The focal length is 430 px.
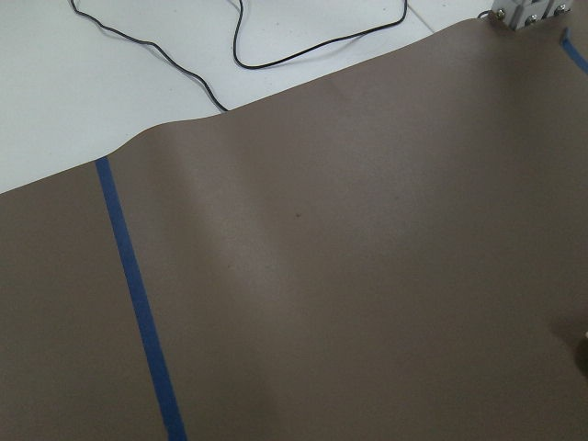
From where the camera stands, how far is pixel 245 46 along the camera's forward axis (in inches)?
21.82

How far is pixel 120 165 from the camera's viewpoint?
1.100ft

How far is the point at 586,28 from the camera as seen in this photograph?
0.382m

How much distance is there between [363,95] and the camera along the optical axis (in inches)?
14.09

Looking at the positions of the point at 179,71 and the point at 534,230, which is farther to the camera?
the point at 179,71

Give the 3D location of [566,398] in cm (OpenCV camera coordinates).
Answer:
(15.2, 9.8, 23.8)

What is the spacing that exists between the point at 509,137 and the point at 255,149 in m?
0.196

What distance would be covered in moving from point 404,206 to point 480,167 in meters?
0.068

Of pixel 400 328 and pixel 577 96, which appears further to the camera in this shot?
pixel 577 96

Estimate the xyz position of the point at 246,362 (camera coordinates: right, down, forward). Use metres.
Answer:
(-0.029, 0.084, 0.258)

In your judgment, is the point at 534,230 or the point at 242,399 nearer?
the point at 242,399

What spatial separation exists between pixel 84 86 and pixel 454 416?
537mm

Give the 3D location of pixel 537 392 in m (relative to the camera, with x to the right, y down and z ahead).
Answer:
(0.137, 0.096, 0.240)

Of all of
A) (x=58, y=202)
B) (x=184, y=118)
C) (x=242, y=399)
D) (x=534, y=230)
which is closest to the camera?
(x=242, y=399)

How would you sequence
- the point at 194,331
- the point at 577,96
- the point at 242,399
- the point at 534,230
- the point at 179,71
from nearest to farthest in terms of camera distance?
the point at 242,399 < the point at 194,331 < the point at 534,230 < the point at 577,96 < the point at 179,71

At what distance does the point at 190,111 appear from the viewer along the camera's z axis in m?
0.504

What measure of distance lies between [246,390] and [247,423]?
0.018 meters

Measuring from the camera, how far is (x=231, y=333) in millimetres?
267

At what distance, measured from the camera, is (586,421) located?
232 mm

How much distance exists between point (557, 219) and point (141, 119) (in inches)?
17.00

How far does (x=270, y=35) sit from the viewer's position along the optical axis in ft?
1.846

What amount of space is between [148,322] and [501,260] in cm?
23.2

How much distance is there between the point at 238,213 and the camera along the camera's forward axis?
1.013ft
